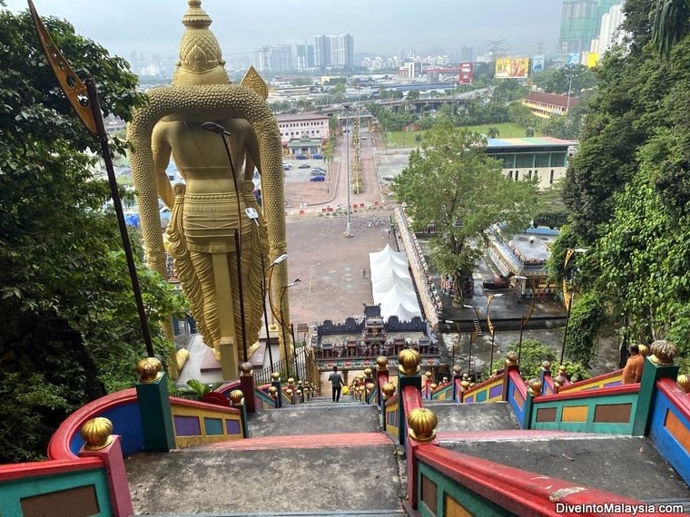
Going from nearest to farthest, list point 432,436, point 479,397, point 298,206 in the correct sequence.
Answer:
point 432,436 < point 479,397 < point 298,206

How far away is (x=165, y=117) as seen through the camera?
9.73 m

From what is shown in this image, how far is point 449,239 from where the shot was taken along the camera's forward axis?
67.2 ft

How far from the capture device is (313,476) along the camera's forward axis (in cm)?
411

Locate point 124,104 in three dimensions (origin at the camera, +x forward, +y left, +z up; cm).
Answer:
(582, 254, 177)

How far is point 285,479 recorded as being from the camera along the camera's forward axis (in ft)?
13.3

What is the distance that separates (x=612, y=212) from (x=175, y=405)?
1351 centimetres

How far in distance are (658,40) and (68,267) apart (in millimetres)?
14363

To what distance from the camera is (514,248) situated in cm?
2307

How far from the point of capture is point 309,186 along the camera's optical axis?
4887 cm

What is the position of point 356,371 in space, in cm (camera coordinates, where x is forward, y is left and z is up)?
(1633, -36, -363)

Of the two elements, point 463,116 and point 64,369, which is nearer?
point 64,369

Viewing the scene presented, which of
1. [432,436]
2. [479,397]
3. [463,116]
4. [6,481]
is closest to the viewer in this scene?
[6,481]

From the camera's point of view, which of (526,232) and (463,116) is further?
(463,116)

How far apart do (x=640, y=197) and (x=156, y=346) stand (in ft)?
36.5

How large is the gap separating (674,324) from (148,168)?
10524 mm

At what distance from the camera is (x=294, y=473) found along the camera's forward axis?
13.7 feet

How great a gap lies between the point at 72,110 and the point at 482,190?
15597mm

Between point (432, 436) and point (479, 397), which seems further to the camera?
point (479, 397)

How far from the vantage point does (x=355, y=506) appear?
12.1 ft

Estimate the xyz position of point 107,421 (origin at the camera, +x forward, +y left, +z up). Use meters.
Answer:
(3.14, 1.48, -1.01)

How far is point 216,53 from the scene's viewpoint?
9.91m

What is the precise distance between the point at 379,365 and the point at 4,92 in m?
4.81
